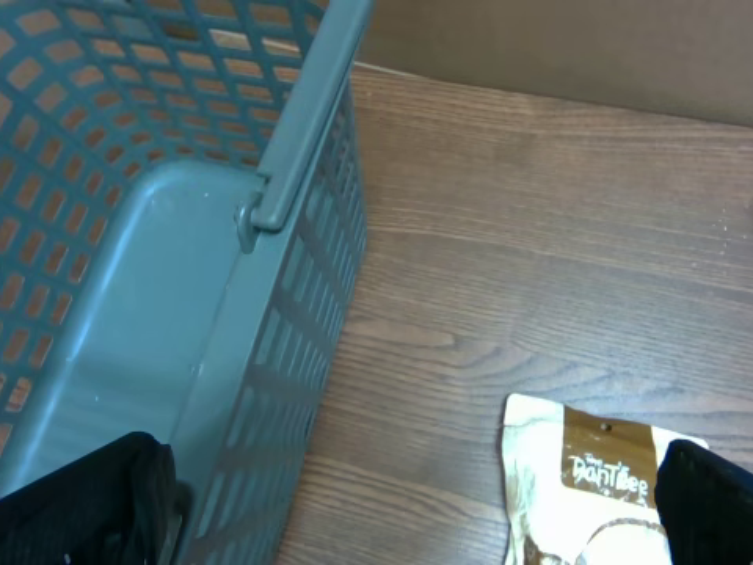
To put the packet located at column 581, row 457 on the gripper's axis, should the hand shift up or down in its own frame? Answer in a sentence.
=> To aim directly at the packet located at column 581, row 457, the end effector must shift, in its own frame, down.
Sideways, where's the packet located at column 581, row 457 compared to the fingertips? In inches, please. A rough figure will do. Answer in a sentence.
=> The sideways correction needed to align the end effector with the packet located at column 581, row 457 is 5 inches right.
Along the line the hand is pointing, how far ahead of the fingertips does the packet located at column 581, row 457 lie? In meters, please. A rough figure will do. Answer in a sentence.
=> Projected onto the approach axis, the distance from the fingertips to the packet located at column 581, row 457 comes to 0.20 meters.
